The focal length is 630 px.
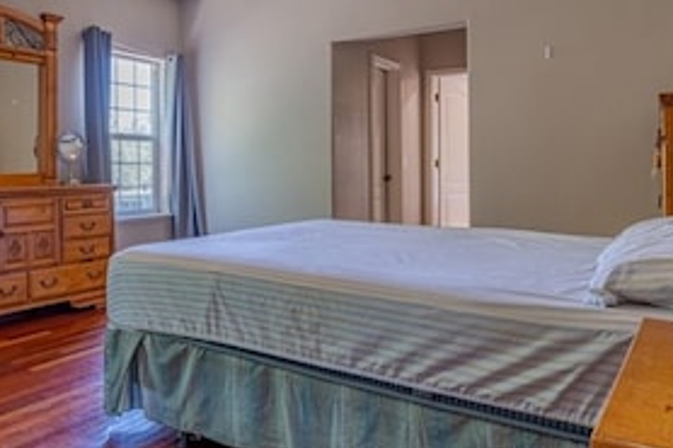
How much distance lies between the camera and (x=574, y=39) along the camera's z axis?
14.4 feet

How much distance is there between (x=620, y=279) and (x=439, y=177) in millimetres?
5132

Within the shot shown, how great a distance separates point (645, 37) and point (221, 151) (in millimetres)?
3190

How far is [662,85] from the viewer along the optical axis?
4215 mm

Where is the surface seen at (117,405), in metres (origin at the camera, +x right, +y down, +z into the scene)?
(-0.87, 0.72, 2.42)

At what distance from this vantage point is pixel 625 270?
1809 mm

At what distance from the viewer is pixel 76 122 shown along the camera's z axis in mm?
4513

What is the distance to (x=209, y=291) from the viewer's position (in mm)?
2240

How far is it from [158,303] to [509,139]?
9.92 ft

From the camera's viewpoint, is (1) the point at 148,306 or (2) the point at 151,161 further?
(2) the point at 151,161

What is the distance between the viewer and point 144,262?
2368 mm

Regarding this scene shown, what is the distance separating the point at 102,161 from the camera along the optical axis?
467cm

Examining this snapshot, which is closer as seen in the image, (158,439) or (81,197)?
(158,439)

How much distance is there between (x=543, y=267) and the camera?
2.45 meters

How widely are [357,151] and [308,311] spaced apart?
147 inches

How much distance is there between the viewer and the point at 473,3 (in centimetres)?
463

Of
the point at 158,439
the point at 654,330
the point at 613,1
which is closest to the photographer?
the point at 654,330

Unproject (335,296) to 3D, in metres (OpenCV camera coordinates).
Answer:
(-0.03, 0.22, 2.07)

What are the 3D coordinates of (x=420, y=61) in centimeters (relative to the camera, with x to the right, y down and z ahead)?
(75, -167, 671)

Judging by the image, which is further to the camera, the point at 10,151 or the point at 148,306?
the point at 10,151

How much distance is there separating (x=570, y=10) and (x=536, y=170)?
1.02 m

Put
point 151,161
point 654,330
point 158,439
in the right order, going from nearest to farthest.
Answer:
point 654,330 < point 158,439 < point 151,161

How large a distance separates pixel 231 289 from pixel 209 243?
0.50m
